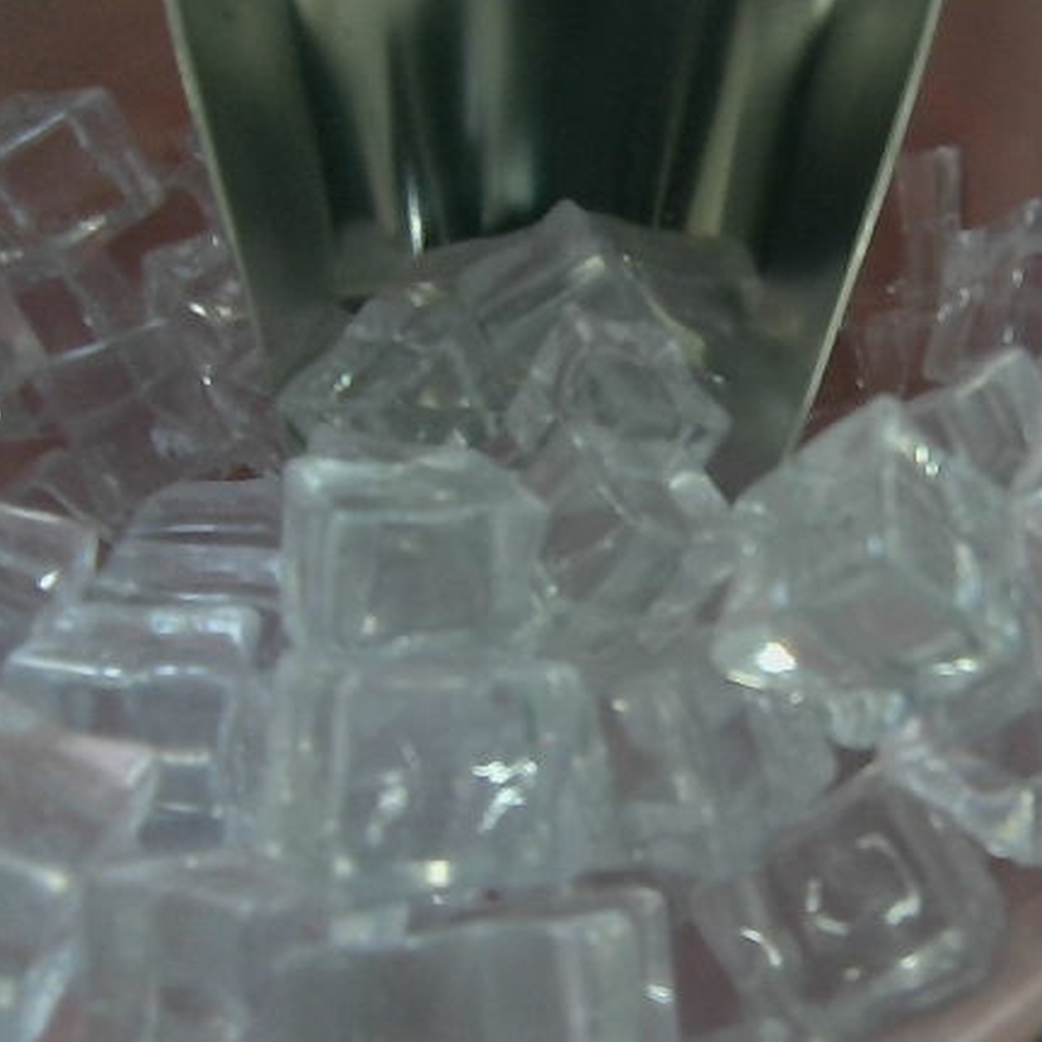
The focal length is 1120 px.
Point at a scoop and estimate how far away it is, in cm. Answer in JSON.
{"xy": [421, 61], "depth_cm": 17.5}
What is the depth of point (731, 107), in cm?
17.8
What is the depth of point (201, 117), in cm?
16.2
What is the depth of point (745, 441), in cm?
16.6
